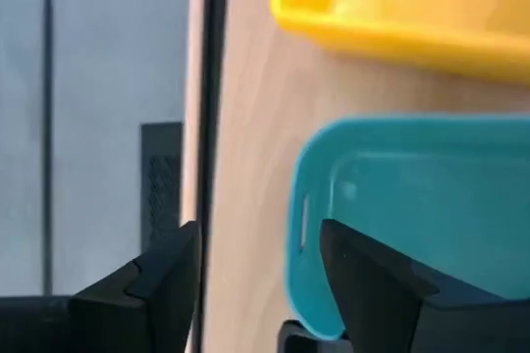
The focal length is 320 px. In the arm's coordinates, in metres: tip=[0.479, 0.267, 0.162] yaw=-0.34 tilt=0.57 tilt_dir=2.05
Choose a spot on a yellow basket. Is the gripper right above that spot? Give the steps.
Yellow basket: pixel (468, 37)
Spot straight below the gripper: (321, 211)
Offset right in the image ≈ 0.072 m
Offset up in the image ≈ 0.076 m
Image right, in the arm's axes = (cos(yaw), sin(yaw)) = (cos(-0.34), sin(-0.34)) = (0.943, -0.333)
Image up, in the arm's axes = (-sin(yaw), cos(yaw)) = (0.333, 0.943)
Move = offset right × image right + offset up × image up = 0.072 × (0.943, -0.333) + 0.076 × (0.333, 0.943) = (0.093, 0.048) m
Goal = tip + move = (0.479, 0.267) + (0.093, 0.048) = (0.572, 0.315) m
Length of the move = √(0.093² + 0.048²) = 0.105 m
Lined up (within 0.02 m)? 0.105 ≥ 0.02, so no
